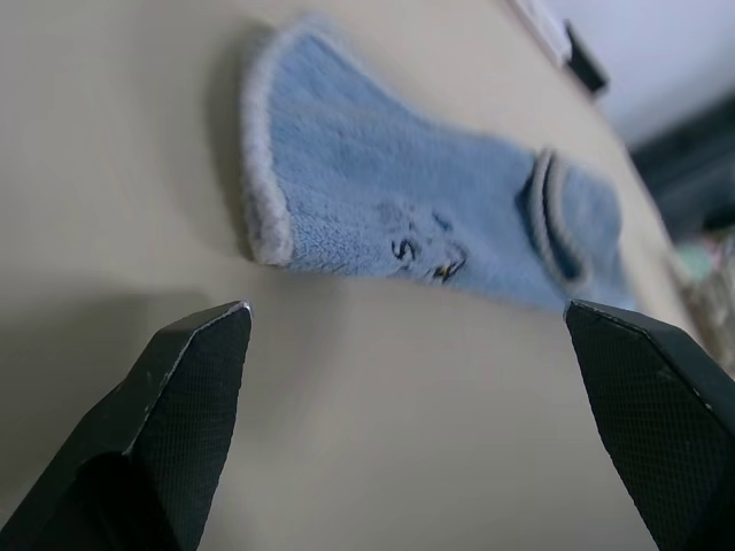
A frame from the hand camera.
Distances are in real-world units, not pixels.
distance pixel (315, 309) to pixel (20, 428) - 73mm.
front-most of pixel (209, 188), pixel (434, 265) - Pixel (209, 188).
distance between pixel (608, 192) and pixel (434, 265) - 226mm.
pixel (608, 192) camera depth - 330mm.
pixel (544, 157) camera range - 288mm.
